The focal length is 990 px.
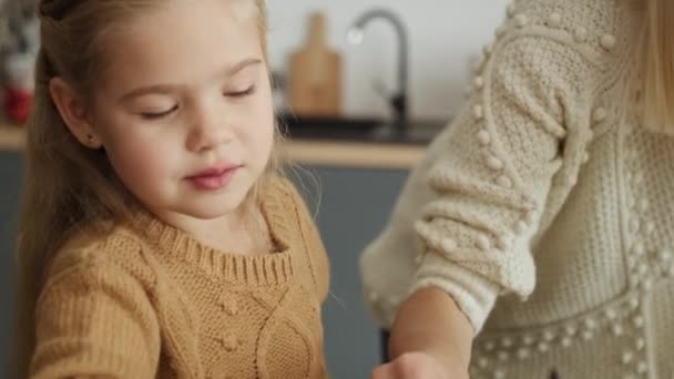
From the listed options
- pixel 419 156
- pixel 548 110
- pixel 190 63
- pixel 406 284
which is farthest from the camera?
pixel 419 156

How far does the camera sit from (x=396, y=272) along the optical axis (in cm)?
117

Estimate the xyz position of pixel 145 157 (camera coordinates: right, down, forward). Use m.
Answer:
(-0.14, -0.02, 0.74)

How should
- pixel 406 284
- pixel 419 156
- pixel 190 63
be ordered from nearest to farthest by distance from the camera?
1. pixel 190 63
2. pixel 406 284
3. pixel 419 156

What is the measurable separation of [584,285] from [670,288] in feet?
0.27

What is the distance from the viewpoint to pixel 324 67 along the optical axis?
2799mm

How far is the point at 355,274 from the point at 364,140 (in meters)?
0.35

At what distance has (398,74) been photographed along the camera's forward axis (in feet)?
9.30

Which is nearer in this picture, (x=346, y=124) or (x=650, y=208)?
(x=650, y=208)

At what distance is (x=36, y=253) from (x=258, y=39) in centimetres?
27

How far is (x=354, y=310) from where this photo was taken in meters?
2.54

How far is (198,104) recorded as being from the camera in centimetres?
73

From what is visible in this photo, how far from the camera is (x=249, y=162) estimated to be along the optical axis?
782mm

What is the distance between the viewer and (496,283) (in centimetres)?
91

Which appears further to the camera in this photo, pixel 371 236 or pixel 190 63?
pixel 371 236

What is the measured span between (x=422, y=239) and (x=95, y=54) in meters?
0.37

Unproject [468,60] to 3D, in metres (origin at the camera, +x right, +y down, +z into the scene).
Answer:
(0.37, -0.37, 2.80)

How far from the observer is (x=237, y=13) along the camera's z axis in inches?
30.2

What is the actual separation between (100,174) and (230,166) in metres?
0.13

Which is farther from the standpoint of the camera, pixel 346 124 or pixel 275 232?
pixel 346 124

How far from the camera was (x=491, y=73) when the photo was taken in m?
0.96

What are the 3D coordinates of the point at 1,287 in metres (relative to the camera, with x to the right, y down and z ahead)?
(-0.88, 0.26, 2.58)

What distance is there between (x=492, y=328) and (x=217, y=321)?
39 centimetres
